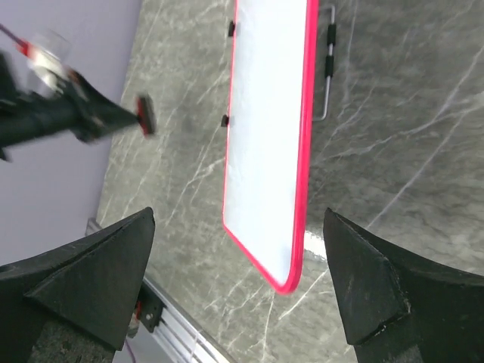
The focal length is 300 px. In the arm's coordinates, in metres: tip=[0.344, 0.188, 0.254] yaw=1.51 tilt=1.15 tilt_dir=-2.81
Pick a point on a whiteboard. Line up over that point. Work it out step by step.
Whiteboard: at (274, 189)
Where the gripper would land: (287, 217)
Offset right in the picture ≈ -0.021 m
Offset up in the picture ≈ 0.020 m
Picture right, in the arm's axes = (cos(yaw), sin(yaw)) = (cos(1.51), sin(1.51)) = (0.061, 0.998)
Picture up, in the arm's axes = (-sin(yaw), cos(yaw)) = (-0.998, 0.061)
Move = offset right × picture right + offset up × picture up = -0.021 × (0.061, 0.998) + 0.020 × (-0.998, 0.061) = (-0.021, -0.020) m
New position = tip + move = (0.344, 0.188) + (-0.021, -0.020) = (0.323, 0.168) m
Length of the move = √((-0.021)² + (-0.020)²) = 0.029 m
Lined up before moving (within 0.02 m)? 0.029 ≥ 0.02, so no
